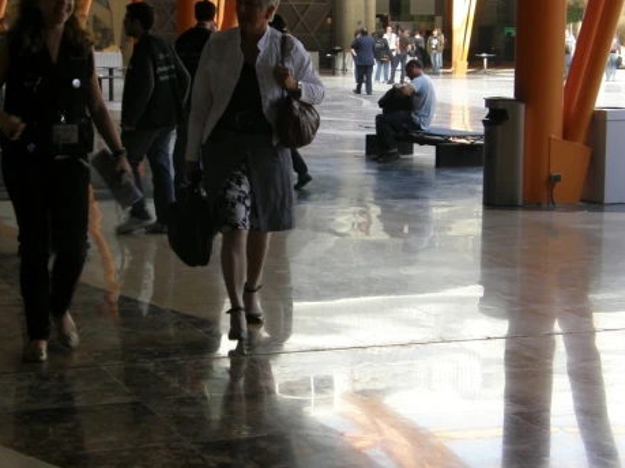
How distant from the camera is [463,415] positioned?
4883 mm

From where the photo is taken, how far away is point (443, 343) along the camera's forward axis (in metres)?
6.03

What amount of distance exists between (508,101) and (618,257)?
9.45 ft

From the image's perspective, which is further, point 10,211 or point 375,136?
point 375,136

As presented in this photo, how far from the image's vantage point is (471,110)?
950 inches

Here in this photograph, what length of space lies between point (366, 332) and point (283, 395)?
120 cm

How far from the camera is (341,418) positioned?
4828 mm

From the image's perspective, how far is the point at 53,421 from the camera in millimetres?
4760

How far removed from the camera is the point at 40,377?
17.6ft

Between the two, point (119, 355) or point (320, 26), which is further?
point (320, 26)

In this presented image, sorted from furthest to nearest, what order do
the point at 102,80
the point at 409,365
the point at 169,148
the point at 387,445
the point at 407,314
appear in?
the point at 102,80
the point at 169,148
the point at 407,314
the point at 409,365
the point at 387,445

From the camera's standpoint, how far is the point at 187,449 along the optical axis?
4448mm

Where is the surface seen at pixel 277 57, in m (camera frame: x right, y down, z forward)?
(-0.16, -0.80, 5.82)

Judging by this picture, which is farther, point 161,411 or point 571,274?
point 571,274

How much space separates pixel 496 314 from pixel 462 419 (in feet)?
6.17

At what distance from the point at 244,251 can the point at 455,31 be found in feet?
131

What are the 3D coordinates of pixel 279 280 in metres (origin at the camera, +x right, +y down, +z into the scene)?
(-0.19, 0.27, 7.50)

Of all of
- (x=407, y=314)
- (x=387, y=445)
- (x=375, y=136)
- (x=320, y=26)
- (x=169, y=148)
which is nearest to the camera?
(x=387, y=445)

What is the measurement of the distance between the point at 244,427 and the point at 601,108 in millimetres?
7436

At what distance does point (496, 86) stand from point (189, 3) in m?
20.4

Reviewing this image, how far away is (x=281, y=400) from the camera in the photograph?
5052 mm

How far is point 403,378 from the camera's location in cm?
540

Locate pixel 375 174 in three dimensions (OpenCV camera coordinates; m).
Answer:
(0.66, -0.62, 13.50)
